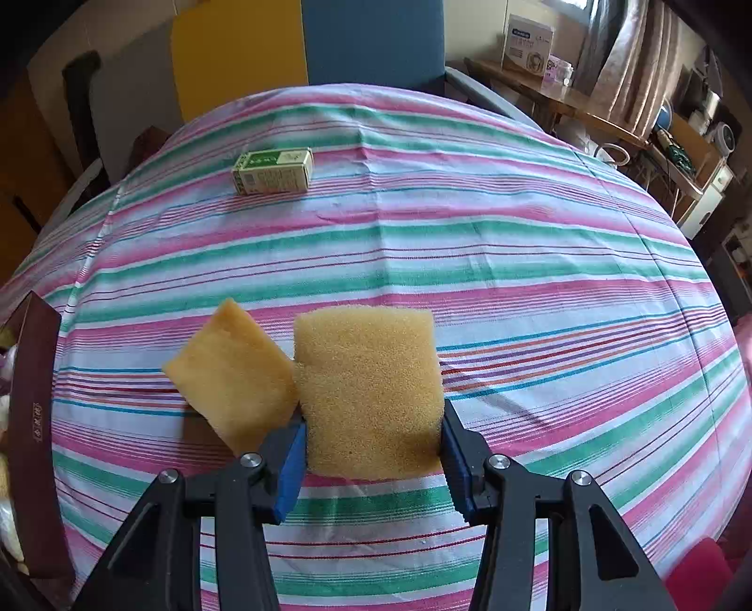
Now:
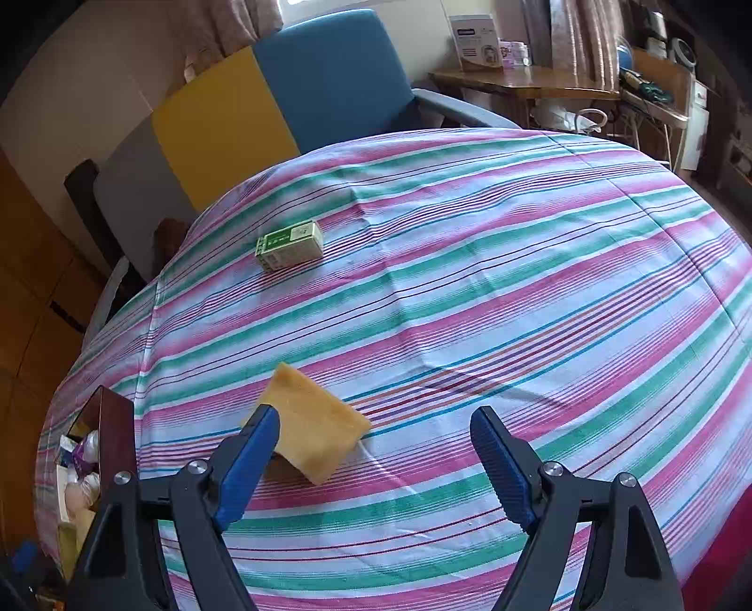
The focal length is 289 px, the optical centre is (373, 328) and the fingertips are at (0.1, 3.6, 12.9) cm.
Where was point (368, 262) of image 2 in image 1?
[357, 208]
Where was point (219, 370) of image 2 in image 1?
[158, 294]
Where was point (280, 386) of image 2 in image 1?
[221, 328]
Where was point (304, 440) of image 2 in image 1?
[236, 404]
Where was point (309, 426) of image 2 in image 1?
[247, 387]
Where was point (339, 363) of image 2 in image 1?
[298, 314]
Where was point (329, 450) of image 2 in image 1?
[266, 424]
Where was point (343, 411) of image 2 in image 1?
[291, 378]
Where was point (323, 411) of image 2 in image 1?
[267, 371]
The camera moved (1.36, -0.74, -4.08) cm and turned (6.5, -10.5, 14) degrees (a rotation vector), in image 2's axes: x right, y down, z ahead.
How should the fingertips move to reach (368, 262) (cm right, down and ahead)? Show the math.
In image 1: (357, 208)
Lens distortion: too large to triangulate
Depth ≈ 27.4 cm
Right of the camera = (x - centre x) × depth / focal length = (368 - 373) × 27.4 / 289 = -0.5 cm
Down from the camera = (y - centre y) × depth / focal length = (262 - 328) × 27.4 / 289 = -6.3 cm
From the fingertips = (right, down, depth) - fingertips = (-0.5, -6.3, 27.4) - (0.1, 3.6, 12.9) = (-0.6, -9.9, 14.5) cm
Would closing now pinch that exact spot? no
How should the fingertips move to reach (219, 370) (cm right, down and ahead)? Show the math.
In image 1: (158, 294)
Lens distortion: too large to triangulate
Depth ≈ 25.5 cm
Right of the camera ≈ -15.2 cm
Down from the camera ≈ 4.1 cm
From the fingertips = (right, down, depth) - fingertips = (-15.2, 4.1, 25.5) - (0.1, 3.6, 12.9) = (-15.3, 0.5, 12.6) cm
Would closing now pinch that exact spot? no
